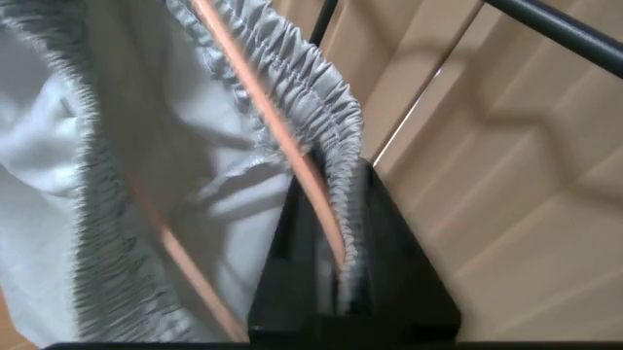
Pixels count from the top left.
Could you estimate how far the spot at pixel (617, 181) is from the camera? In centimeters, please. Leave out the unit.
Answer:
39.8
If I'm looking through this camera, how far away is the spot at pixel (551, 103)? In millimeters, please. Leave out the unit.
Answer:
413
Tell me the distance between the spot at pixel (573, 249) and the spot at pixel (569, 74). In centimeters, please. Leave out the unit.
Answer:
25.4
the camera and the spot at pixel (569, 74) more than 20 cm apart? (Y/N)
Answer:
Y
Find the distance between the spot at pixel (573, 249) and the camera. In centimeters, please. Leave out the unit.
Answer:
45.9
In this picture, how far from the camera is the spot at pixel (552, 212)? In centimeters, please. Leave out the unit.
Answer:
46.0
